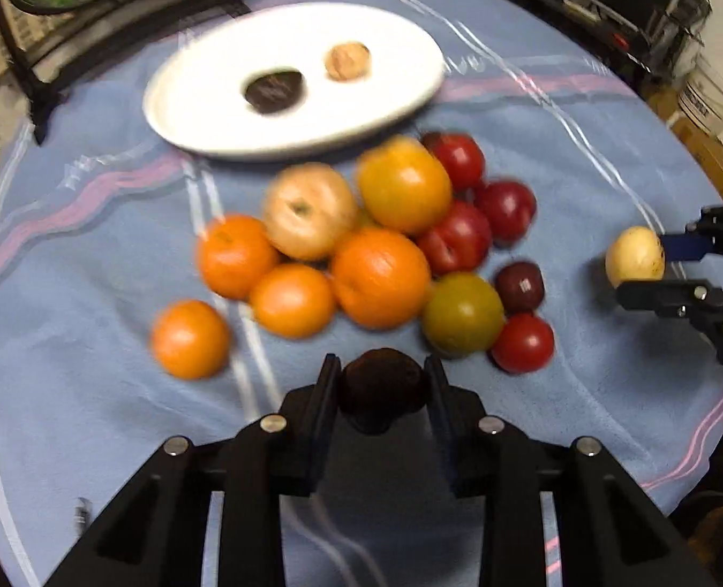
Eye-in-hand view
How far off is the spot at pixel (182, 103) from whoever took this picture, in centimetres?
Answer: 21.8cm
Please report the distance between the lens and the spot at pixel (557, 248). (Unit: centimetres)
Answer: 18.1cm
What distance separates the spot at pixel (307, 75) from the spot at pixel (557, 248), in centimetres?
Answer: 24.5cm
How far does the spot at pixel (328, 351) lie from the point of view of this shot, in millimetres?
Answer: 160mm
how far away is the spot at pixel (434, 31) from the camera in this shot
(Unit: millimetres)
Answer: 278mm
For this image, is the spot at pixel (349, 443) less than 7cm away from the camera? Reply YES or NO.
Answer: NO
